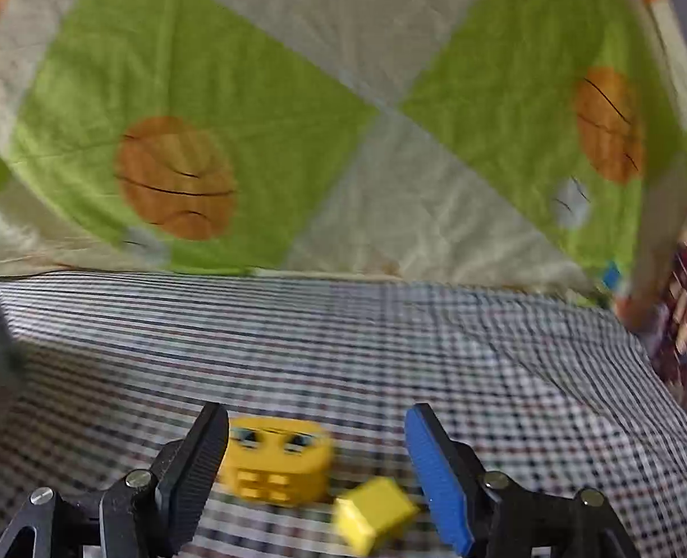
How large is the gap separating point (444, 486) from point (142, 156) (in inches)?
16.70

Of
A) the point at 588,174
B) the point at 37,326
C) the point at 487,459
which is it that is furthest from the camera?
the point at 588,174

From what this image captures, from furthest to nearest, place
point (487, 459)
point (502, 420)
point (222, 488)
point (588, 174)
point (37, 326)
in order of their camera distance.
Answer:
point (588, 174), point (37, 326), point (502, 420), point (487, 459), point (222, 488)

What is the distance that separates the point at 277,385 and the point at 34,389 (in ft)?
0.716

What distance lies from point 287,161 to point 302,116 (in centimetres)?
5.3

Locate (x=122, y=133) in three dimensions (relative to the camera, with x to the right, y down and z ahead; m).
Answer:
(-0.252, -0.180, 0.330)

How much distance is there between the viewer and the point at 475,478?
0.073 m

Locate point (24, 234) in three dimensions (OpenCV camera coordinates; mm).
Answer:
(-493, -89, 381)

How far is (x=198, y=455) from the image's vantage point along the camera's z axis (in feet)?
0.260

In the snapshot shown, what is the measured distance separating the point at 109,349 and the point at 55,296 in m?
0.192

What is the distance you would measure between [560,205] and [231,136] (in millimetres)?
397

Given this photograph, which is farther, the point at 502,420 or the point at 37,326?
the point at 37,326

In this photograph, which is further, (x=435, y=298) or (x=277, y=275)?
(x=277, y=275)

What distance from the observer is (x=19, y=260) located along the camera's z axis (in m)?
0.394

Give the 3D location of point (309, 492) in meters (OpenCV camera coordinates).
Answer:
(-0.016, 0.110, 0.158)

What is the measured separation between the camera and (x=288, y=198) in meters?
0.386

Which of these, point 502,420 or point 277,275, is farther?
point 277,275

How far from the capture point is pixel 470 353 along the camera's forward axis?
12.11 inches

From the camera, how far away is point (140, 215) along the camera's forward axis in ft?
1.261

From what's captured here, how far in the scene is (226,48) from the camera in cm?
30.5

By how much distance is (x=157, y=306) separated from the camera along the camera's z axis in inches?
13.82

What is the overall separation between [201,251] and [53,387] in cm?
24.9

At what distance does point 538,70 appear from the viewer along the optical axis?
31.7 cm
